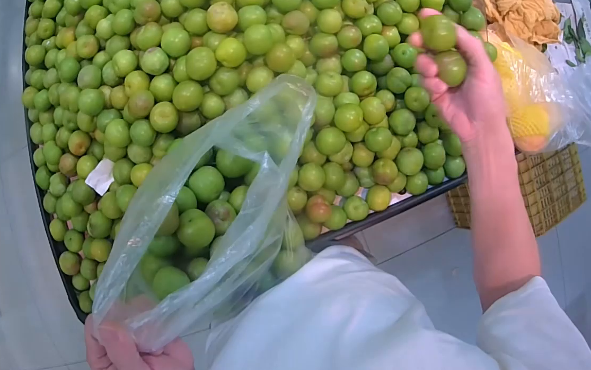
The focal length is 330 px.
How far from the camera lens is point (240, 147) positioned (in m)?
0.349

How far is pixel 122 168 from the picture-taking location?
0.413 meters

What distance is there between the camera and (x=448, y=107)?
31.9 cm

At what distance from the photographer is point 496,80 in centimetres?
26.8

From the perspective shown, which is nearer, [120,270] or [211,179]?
[120,270]

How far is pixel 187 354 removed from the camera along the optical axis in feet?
0.837

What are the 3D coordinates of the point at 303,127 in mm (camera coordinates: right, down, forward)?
(6, -49, 276)

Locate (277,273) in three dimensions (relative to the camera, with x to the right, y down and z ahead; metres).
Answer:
(-0.023, 0.108, 0.386)

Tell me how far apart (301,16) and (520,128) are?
389 mm

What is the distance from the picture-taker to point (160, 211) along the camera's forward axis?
0.706 ft

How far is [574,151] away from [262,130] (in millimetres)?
1270

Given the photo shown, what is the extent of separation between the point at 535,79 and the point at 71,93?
662 mm

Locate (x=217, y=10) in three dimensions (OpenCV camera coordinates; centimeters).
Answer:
(-9.8, -21.1, 34.8)

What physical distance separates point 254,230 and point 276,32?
10.71 inches

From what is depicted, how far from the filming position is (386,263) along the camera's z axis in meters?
1.415

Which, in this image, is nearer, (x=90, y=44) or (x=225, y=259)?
(x=225, y=259)

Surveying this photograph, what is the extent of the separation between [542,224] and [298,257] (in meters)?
0.980

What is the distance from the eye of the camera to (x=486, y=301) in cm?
34.0

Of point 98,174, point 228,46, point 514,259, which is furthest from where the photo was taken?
point 98,174

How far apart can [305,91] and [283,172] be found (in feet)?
0.256

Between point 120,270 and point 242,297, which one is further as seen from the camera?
point 242,297

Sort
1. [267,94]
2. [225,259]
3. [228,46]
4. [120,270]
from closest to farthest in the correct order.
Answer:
[120,270]
[225,259]
[267,94]
[228,46]

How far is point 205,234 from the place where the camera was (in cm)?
31.1
